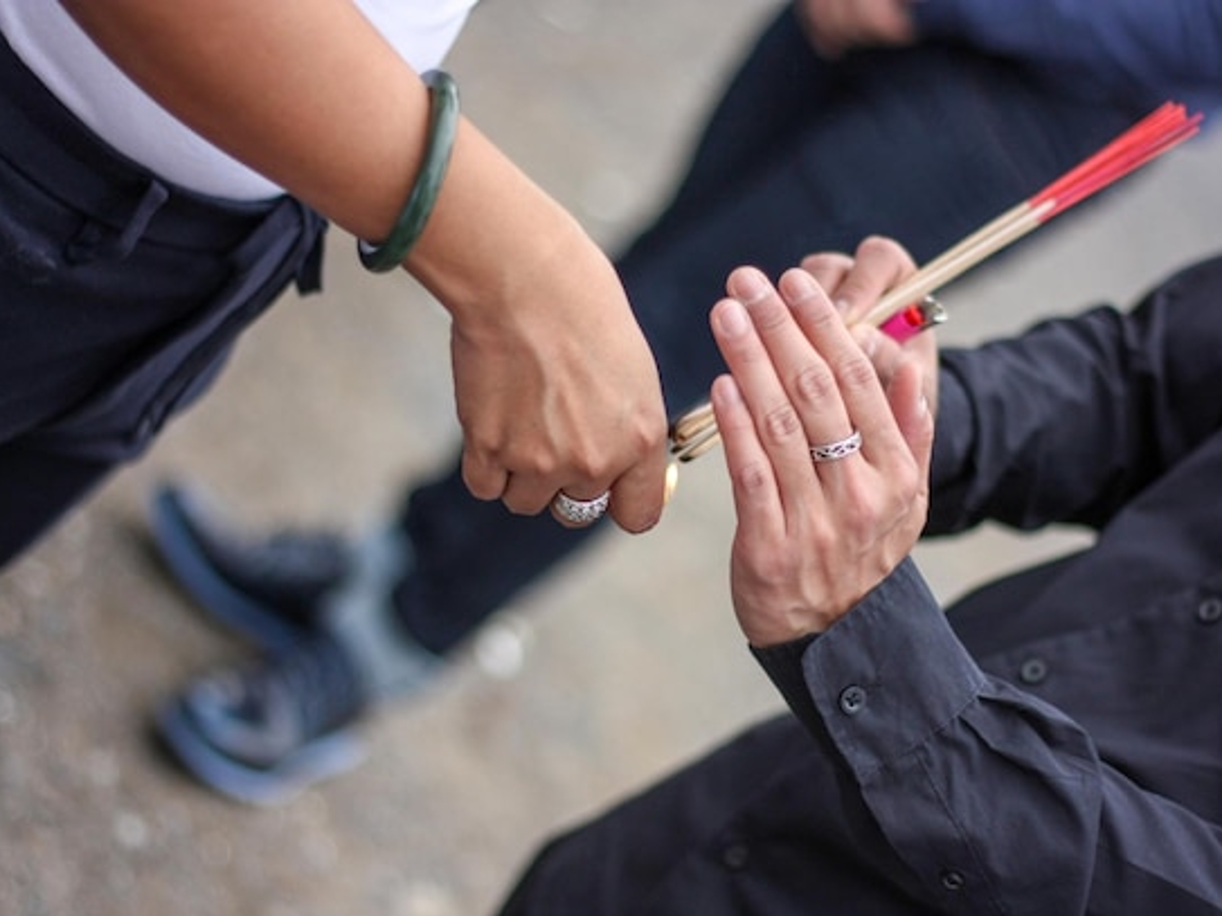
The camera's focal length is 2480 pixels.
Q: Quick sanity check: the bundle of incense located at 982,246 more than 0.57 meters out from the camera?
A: yes
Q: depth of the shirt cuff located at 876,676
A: about 1.15 meters
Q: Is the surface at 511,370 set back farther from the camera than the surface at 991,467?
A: no
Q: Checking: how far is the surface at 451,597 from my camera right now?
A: about 1.83 meters
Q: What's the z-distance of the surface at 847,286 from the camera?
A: about 1.32 meters
